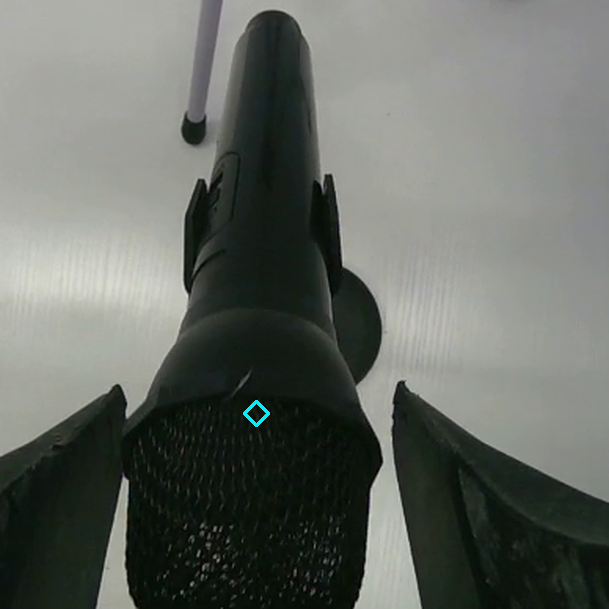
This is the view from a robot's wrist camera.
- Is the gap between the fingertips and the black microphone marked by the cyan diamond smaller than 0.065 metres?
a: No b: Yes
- b
